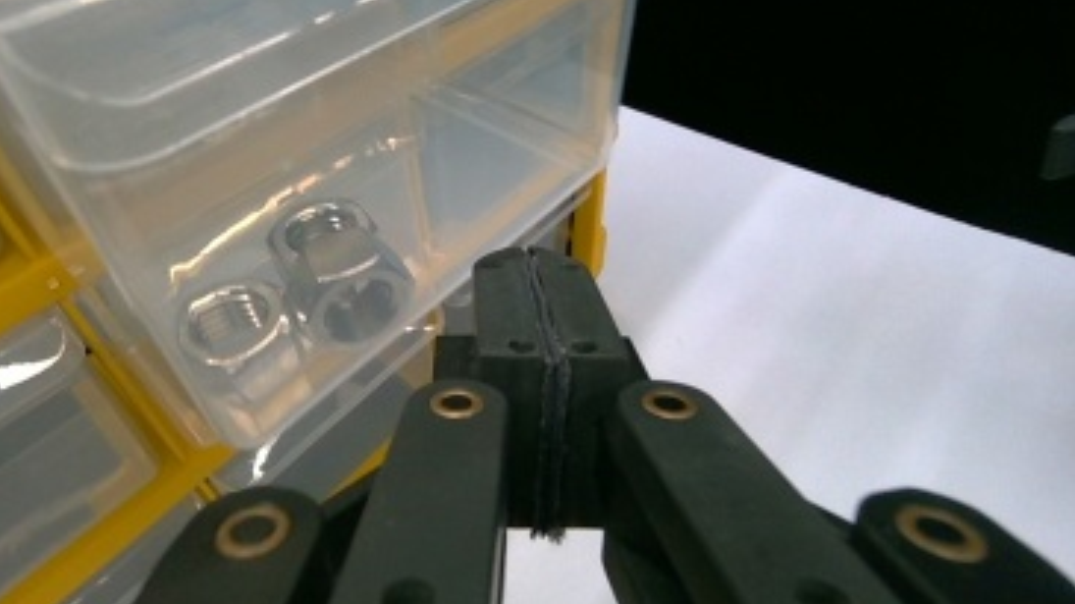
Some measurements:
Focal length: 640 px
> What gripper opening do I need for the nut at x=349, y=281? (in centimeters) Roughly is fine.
Somewhere near 4 cm.
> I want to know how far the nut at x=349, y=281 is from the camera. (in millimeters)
The camera is 239 mm from the nut at x=349, y=281.
